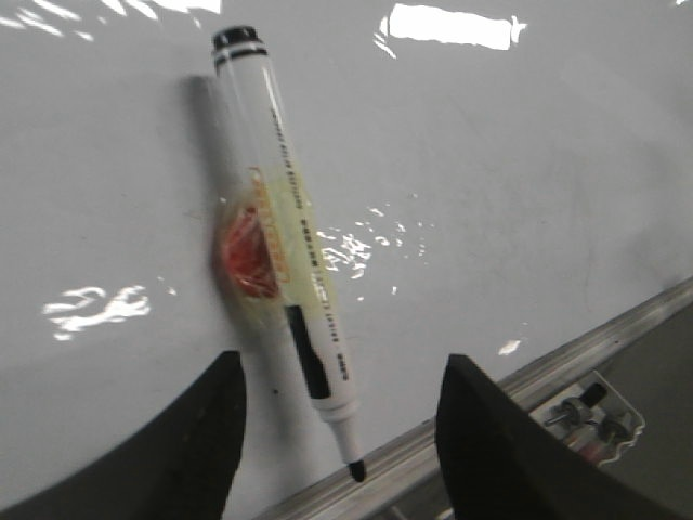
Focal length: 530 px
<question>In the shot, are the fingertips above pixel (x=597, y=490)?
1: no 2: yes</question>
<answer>2: yes</answer>
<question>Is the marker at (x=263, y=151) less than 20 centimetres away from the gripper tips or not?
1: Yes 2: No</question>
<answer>1: Yes</answer>
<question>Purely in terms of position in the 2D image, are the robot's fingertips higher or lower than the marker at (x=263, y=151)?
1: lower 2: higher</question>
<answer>1: lower</answer>
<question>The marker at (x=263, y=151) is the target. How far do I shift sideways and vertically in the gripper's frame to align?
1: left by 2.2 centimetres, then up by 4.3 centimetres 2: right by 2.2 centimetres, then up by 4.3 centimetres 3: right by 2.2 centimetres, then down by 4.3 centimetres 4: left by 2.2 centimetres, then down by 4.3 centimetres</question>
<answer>1: left by 2.2 centimetres, then up by 4.3 centimetres</answer>
